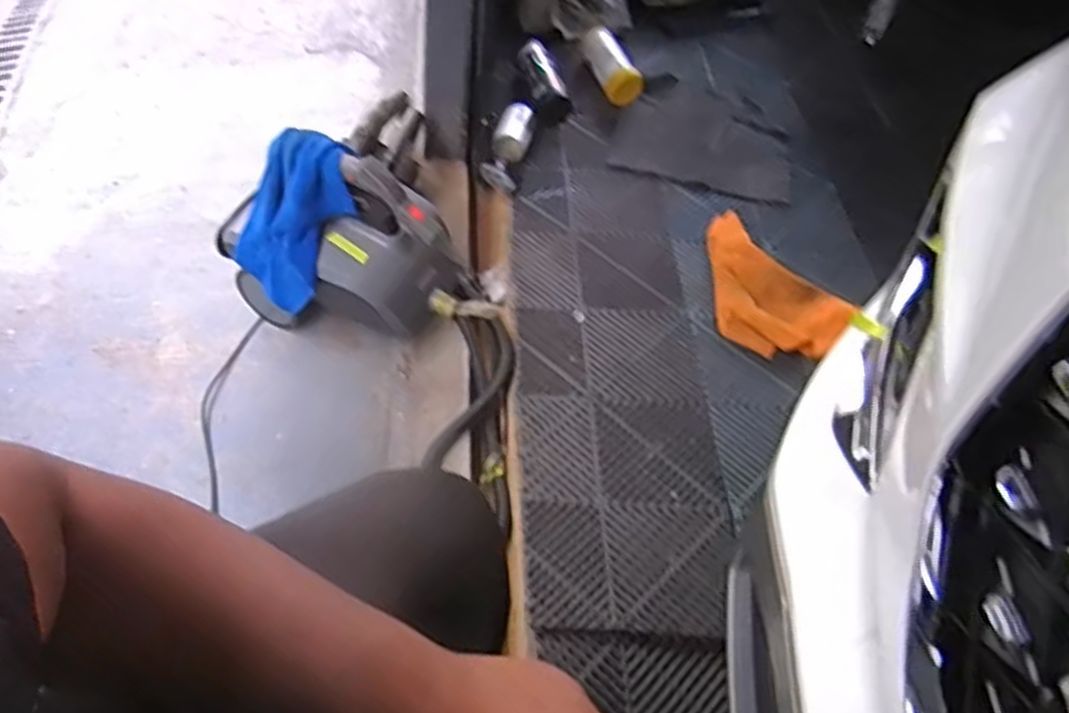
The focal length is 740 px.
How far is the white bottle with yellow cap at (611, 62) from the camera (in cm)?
169.1
